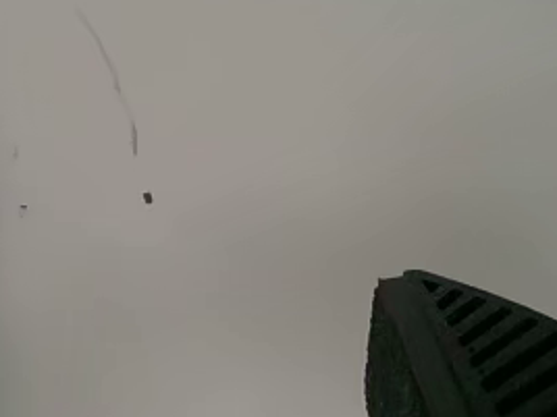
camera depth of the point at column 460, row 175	39.1 cm
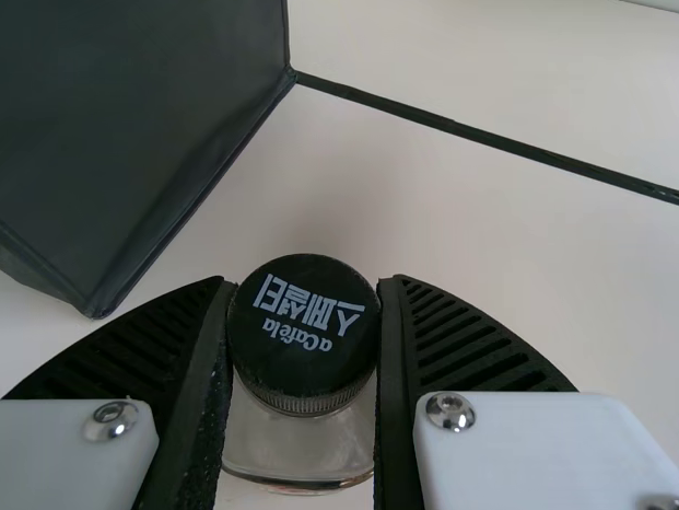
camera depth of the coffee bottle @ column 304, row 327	10.6 cm
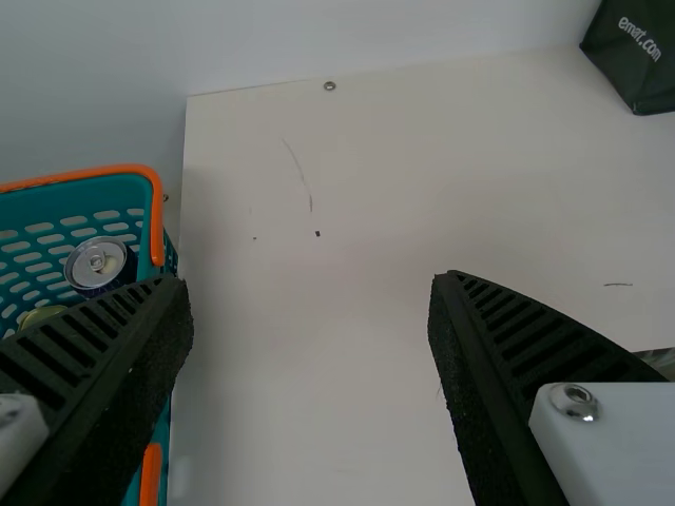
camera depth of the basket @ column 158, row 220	31.7 cm
